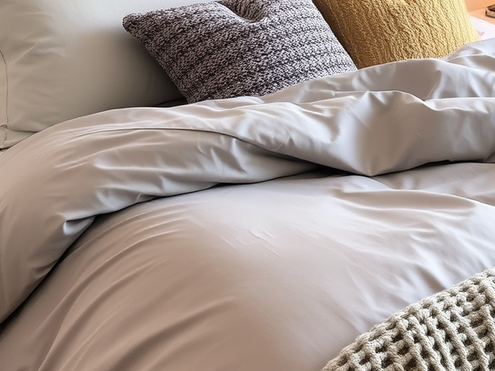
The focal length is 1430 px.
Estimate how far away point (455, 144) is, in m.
2.868
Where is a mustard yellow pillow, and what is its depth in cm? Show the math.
Location: (396, 8)
Opposite edges: (316, 7), (465, 7)
Apparent size = 465 − 316 = 149 px
Actual size ≈ 36.4 cm
Depth = focal length × actual size ÷ apparent size = 1430 × 36.4 ÷ 149 = 349.3 cm
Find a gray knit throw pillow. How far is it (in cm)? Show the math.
Location: (242, 41)
Opposite edges: (144, 46), (335, 36)
Apparent size = √((335 − 144)² + (46 − 36)²) = 191 px
Actual size ≈ 42.7 cm
Depth = focal length × actual size ÷ apparent size = 1430 × 42.7 ÷ 191 = 319.7 cm
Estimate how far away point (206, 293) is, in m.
2.450
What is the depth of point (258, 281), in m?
2.437
